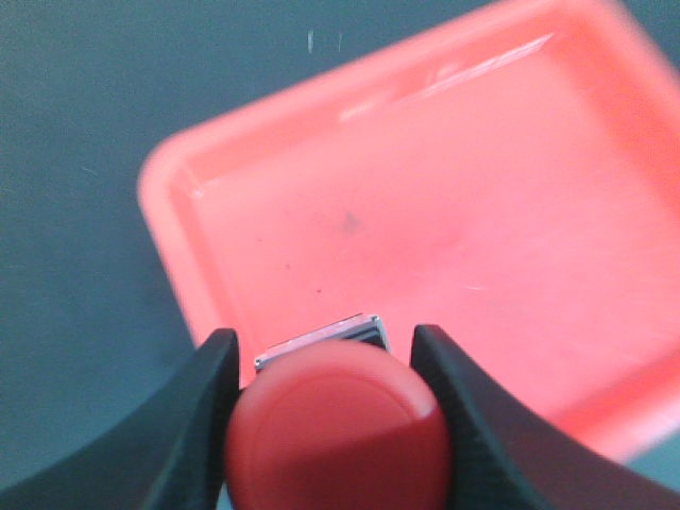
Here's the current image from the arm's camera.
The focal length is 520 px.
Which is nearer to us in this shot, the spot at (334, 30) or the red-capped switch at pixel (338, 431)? Looks like the red-capped switch at pixel (338, 431).
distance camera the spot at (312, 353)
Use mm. Roughly 95 millimetres.
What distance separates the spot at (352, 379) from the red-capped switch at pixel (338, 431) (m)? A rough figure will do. Around 0.01 metres.
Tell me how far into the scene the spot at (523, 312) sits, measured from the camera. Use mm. Its depth is about 318 millimetres.
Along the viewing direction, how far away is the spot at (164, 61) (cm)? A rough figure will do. Depth: 38 centimetres.
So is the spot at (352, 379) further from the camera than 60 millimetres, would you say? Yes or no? Yes.
